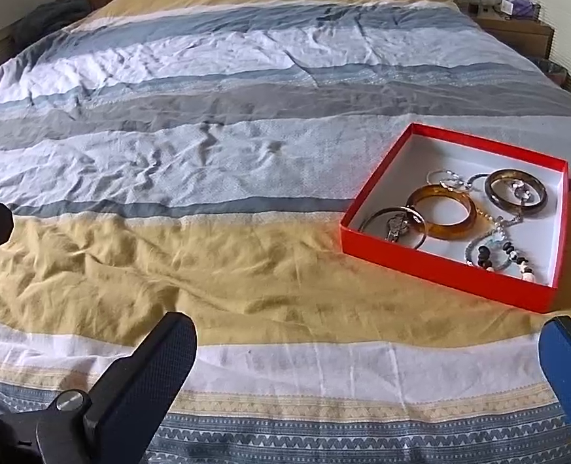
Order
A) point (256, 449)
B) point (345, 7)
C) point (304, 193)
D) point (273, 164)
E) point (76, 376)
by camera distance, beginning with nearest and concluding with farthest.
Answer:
point (256, 449) < point (76, 376) < point (304, 193) < point (273, 164) < point (345, 7)

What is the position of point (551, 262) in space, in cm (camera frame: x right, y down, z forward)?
(25.5, 3.4, 33.1)

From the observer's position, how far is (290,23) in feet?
3.504

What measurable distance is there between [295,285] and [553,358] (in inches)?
10.95

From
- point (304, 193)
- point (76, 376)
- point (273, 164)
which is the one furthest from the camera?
point (273, 164)

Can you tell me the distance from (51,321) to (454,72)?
2.590 ft

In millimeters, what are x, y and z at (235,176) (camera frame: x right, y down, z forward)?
(-62, -66, 488)

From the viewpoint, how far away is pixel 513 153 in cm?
41.9

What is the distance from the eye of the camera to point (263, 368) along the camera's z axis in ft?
0.969

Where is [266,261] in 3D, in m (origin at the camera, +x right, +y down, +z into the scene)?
(-0.018, 0.028, 0.384)

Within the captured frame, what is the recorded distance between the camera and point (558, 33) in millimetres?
1367

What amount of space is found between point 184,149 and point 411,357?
1.369 feet

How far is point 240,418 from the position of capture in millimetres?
258

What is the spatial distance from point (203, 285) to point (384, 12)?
1155 millimetres

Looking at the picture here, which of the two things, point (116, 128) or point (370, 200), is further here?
point (116, 128)

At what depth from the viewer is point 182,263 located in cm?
39.5

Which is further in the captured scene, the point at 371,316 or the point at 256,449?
the point at 371,316

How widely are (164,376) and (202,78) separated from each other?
775mm

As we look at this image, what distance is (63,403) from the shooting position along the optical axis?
0.072 metres

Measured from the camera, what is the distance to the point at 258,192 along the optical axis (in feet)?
1.509

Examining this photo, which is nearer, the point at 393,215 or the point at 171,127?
the point at 393,215

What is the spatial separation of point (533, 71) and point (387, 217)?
622 mm

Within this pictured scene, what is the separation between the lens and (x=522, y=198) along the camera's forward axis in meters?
0.398
